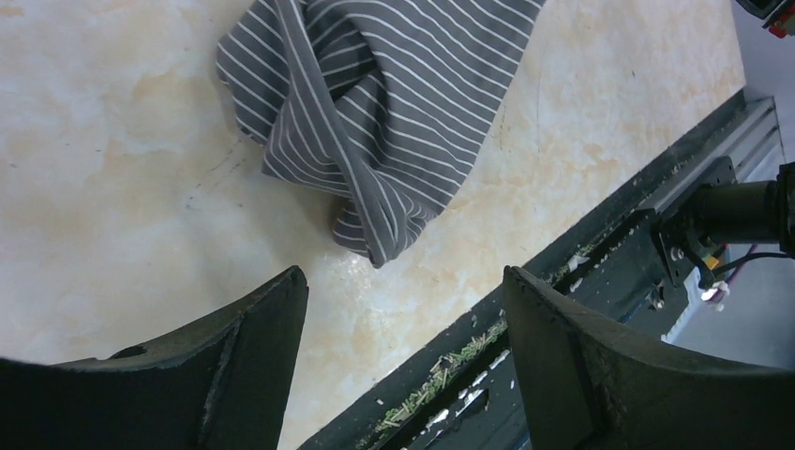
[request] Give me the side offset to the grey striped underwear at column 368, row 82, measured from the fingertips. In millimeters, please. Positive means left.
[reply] +15
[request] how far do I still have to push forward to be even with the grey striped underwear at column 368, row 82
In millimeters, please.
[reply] 73
